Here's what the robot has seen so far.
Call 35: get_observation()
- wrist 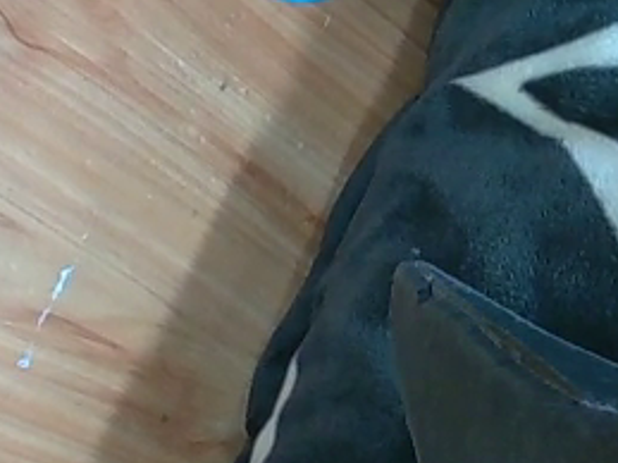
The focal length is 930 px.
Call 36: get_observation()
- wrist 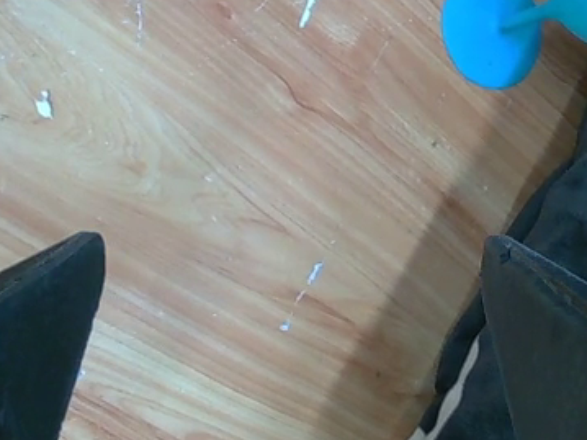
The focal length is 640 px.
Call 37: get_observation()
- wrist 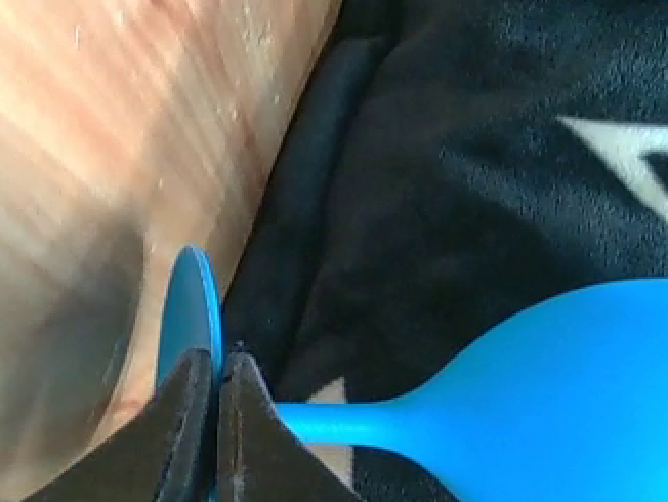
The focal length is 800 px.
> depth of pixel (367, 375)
261 millimeters.
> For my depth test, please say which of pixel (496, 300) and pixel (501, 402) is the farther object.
Pixel (496, 300).
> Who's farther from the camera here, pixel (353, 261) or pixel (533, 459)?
Pixel (353, 261).
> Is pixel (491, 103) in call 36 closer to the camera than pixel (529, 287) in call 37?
No.
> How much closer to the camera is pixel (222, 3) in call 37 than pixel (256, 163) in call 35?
197 millimeters.
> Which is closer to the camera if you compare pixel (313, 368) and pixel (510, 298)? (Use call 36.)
Pixel (510, 298).
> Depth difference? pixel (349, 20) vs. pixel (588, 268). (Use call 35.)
146 millimeters.
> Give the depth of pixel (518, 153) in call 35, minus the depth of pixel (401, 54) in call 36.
-51 millimeters.
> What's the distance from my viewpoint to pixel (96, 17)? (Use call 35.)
343 millimeters.
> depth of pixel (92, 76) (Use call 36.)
295 millimeters.
